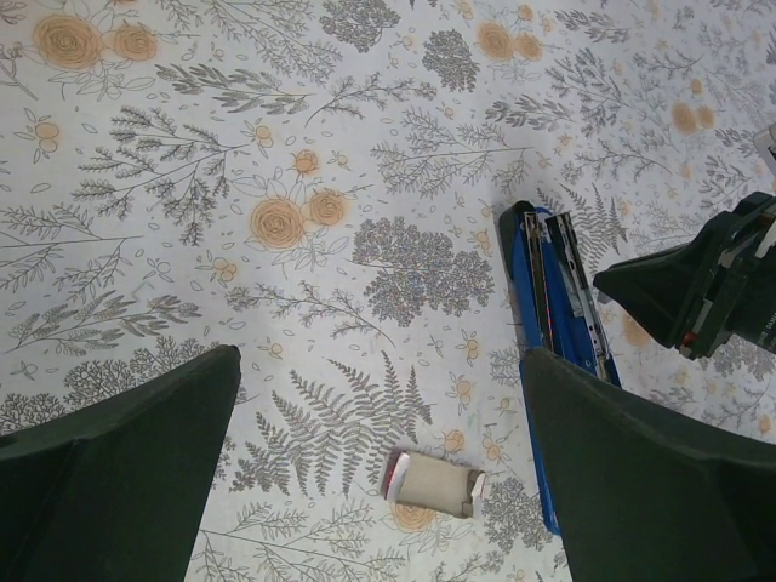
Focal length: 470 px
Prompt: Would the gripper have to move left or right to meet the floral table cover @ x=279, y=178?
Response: left

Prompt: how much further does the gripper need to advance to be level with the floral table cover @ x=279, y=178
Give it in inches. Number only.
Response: 8.5

